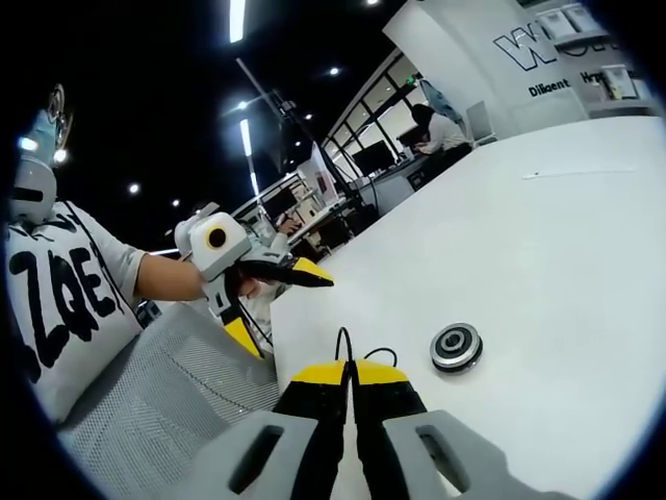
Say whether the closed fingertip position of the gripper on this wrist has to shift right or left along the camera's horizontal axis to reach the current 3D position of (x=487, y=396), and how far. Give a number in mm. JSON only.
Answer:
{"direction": "right", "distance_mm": 96}

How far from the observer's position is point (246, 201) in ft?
15.609

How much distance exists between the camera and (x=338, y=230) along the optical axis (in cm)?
337.3

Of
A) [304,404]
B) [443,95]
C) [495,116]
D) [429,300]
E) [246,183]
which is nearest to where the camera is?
[304,404]

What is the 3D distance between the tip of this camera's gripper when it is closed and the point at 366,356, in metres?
0.110

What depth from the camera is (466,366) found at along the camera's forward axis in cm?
13.3

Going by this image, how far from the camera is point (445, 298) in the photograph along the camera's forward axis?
228mm

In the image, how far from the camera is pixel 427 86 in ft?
5.796

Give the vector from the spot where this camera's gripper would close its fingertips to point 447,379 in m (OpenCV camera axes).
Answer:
(0.078, 0.036, 0.016)

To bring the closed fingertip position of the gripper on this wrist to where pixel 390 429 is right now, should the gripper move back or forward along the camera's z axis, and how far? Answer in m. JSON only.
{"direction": "back", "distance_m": 0.077}

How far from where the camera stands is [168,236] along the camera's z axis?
3636 mm

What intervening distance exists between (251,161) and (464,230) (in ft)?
13.853

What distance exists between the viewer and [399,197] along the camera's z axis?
87.74 inches

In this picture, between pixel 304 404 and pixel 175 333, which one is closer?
pixel 304 404

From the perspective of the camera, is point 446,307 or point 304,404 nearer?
point 304,404

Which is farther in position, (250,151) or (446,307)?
(250,151)

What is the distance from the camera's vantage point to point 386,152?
269.9 cm

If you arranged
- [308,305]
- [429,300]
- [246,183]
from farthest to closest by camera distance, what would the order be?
[246,183]
[308,305]
[429,300]

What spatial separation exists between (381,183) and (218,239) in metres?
2.280

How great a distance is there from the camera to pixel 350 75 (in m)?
2.951

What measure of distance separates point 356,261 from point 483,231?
29.3cm

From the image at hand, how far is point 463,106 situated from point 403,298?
2477 millimetres

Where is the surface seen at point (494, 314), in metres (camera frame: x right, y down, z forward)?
(0.138, 0.053, 0.163)

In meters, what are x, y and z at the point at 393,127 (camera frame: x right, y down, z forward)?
(0.918, -2.381, 3.514)

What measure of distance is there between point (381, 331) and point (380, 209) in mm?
2425

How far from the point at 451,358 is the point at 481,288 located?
100mm

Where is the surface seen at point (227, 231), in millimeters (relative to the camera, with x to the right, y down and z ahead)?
(-142, -30, 240)
